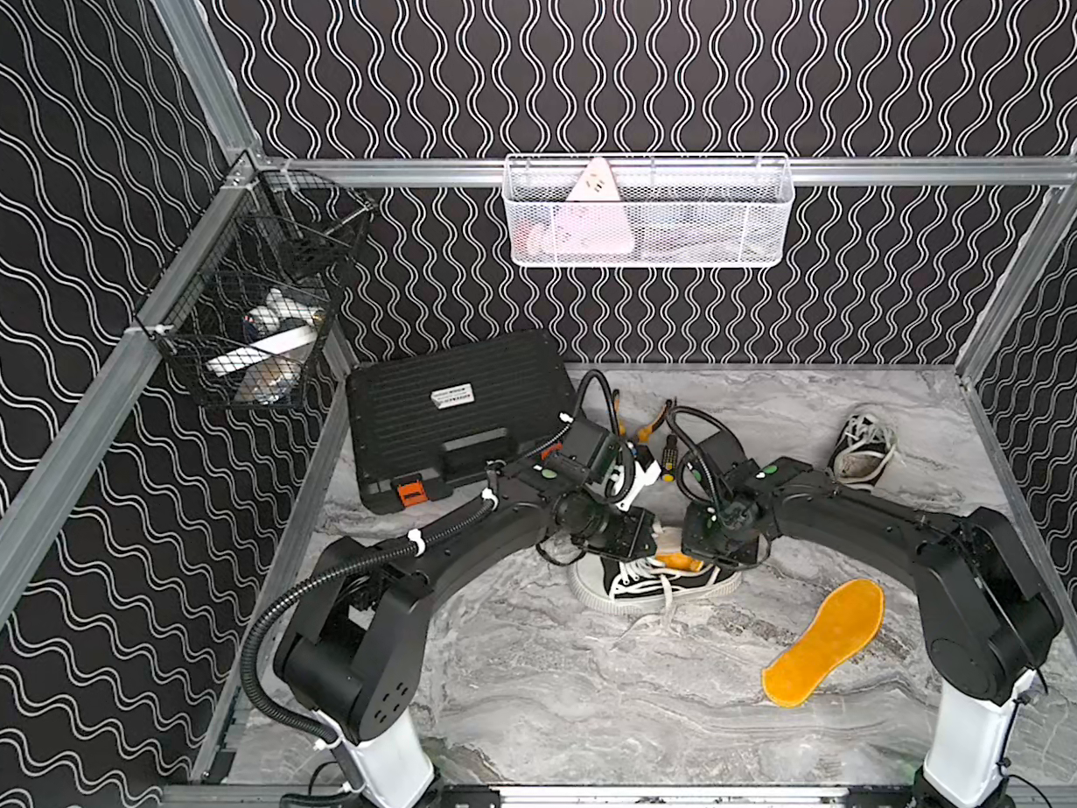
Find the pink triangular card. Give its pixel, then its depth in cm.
(578, 230), 89.6 cm
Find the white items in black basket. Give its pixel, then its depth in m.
(267, 370), 0.839 m
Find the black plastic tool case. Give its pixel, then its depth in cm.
(420, 425), 105.7 cm
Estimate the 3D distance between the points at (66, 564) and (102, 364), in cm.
20.5
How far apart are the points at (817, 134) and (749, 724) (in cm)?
81.5
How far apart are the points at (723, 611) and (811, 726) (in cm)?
18.4
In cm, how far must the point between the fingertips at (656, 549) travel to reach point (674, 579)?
4.8
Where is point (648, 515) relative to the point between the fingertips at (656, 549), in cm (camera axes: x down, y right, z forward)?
-5.7, -1.4, -9.0
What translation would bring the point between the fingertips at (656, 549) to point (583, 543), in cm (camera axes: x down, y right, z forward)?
-2.5, -9.2, -10.5
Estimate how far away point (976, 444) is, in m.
1.13
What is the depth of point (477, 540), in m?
0.55
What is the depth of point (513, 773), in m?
0.80
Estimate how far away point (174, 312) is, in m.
0.74
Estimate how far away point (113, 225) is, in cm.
70.5
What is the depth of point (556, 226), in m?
0.89
